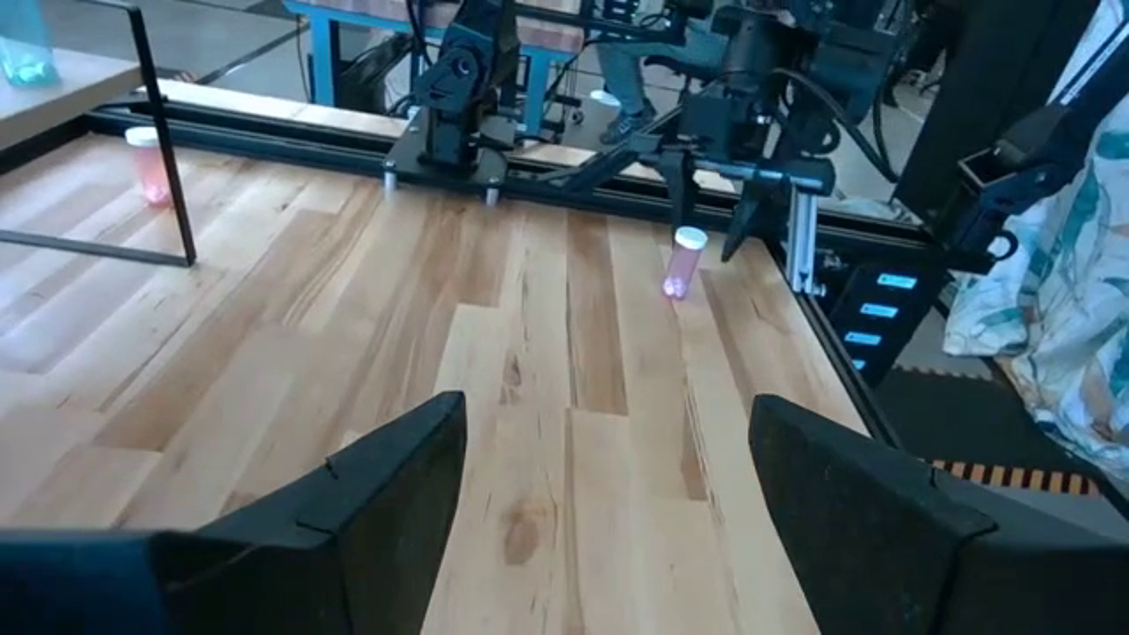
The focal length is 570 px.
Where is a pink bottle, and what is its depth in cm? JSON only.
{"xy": [692, 239], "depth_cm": 48.8}
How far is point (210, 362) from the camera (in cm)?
36.5
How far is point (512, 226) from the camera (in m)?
0.573
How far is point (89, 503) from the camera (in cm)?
27.9
